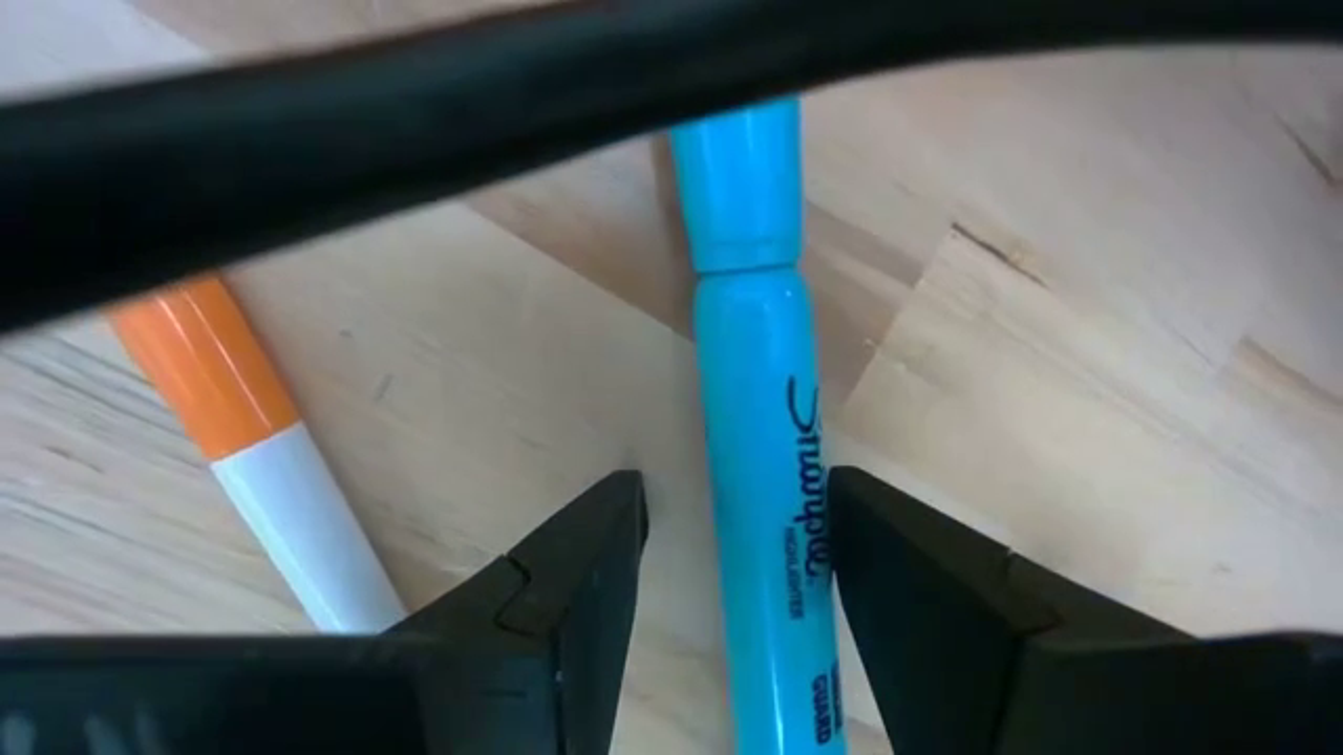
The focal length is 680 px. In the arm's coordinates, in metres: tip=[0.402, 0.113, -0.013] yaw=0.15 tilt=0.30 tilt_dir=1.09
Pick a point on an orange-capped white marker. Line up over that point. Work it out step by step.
Orange-capped white marker: at (250, 454)
Going straight down, the gripper lands at: (738, 502)
Offset right in the picture: about -0.071 m
Offset up in the picture: about 0.011 m
Picture right, in the arm's axes = (cos(yaw), sin(yaw)) = (cos(0.15), sin(0.15)) = (0.989, 0.149)
Picture up, in the arm's axes = (-sin(yaw), cos(yaw)) = (-0.149, 0.989)
Move = offset right * picture right + offset up * picture up = -0.071 * (0.989, 0.149) + 0.011 * (-0.149, 0.989) = (-0.072, 0.000) m
New position = tip + move = (0.402, 0.113) + (-0.072, 0.000) = (0.330, 0.113) m
Length of the move = sqrt((-0.072)^2 + 0.000^2) = 0.072 m
Already lined up (within 0.02 m)? 0.072 >= 0.02, so no
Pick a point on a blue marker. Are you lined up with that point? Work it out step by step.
Blue marker: at (760, 439)
Going straight down, the gripper lands at: (738, 502)
Offset right in the picture: about -0.002 m
Offset up in the picture: about 0.013 m
Picture right, in the arm's axes = (cos(yaw), sin(yaw)) = (cos(0.15), sin(0.15)) = (0.989, 0.149)
Picture up, in the arm's axes = (-sin(yaw), cos(yaw)) = (-0.149, 0.989)
Move = offset right * picture right + offset up * picture up = -0.002 * (0.989, 0.149) + 0.013 * (-0.149, 0.989) = (-0.004, 0.013) m
New position = tip + move = (0.402, 0.113) + (-0.004, 0.013) = (0.398, 0.126) m
Length of the move = sqrt((-0.004)^2 + 0.013^2) = 0.014 m
Lined up (within 0.02 m)? 0.014 < 0.02, so yes
